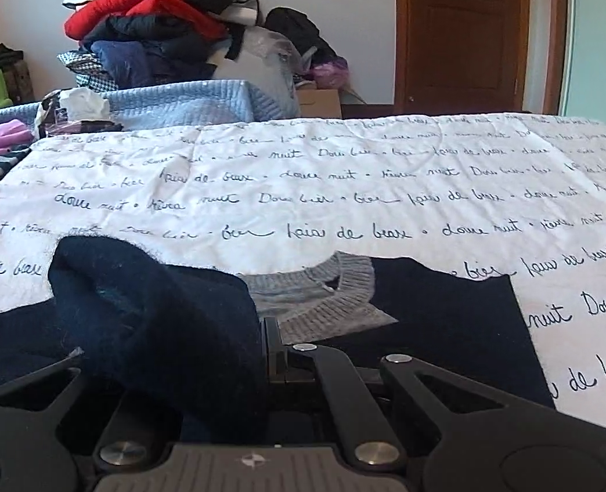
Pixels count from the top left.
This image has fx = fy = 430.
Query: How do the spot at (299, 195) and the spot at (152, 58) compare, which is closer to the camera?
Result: spot at (299, 195)
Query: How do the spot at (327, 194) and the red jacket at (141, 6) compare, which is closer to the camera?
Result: spot at (327, 194)
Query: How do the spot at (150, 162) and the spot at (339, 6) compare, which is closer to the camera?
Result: spot at (150, 162)
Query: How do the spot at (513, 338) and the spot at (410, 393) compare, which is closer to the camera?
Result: spot at (410, 393)
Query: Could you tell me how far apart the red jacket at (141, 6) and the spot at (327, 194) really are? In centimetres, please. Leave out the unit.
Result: 149.8
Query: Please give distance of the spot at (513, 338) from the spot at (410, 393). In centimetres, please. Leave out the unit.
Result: 23.5
